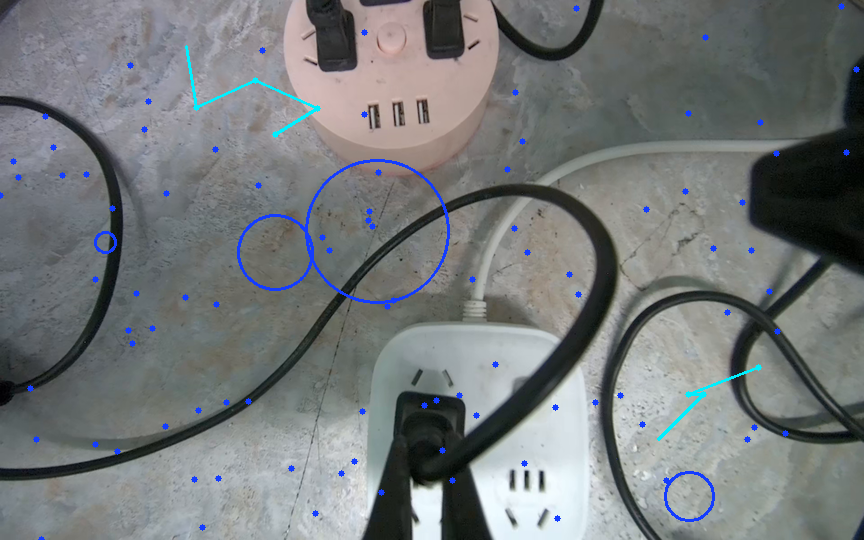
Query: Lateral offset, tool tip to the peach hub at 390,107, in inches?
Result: left: 0.7
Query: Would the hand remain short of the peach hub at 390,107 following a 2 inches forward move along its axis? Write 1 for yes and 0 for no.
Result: 1
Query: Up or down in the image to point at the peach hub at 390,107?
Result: up
